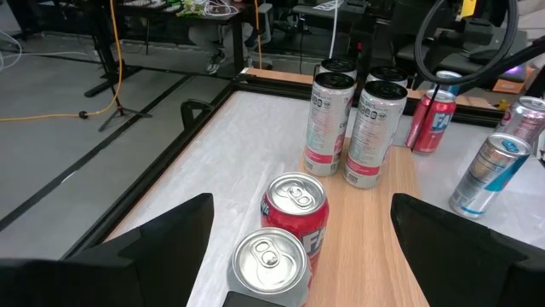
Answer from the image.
**Question:** Which side of the image would the black-topped can seen at column 334, row 83 move toward on its way to the tall can seen at column 504, row 152, the left or the right?
**Answer:** Right.

**Question:** Taking the tall can seen at column 504, row 152 as the fixed target, in which direction, right or left, must the red Fanta can seen at column 294, row 203 travel within the frame?
**Answer:** Right.

**Question:** The red Fanta can seen at column 294, row 203 is staying where it is; to get the tall can seen at column 504, row 152 there, must it go farther from the camera or closer to it?
**Answer:** Closer.

